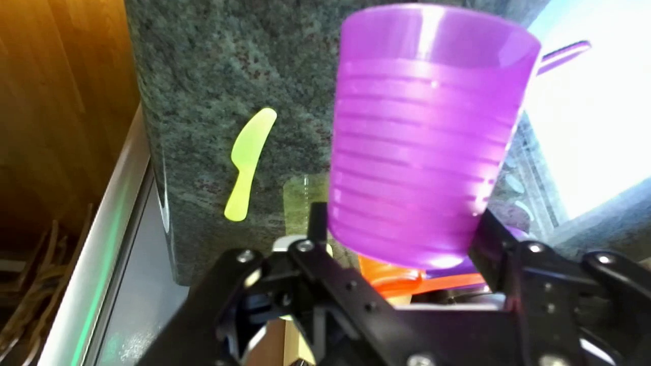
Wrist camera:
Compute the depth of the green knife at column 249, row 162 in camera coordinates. 32.4 cm
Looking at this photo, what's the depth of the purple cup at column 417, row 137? 11.8 cm
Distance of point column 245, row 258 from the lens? 11.3 cm
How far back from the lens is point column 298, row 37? 22.4 cm
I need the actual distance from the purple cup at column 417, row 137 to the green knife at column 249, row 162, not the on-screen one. 22.8 cm
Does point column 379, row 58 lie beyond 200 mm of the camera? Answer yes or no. no
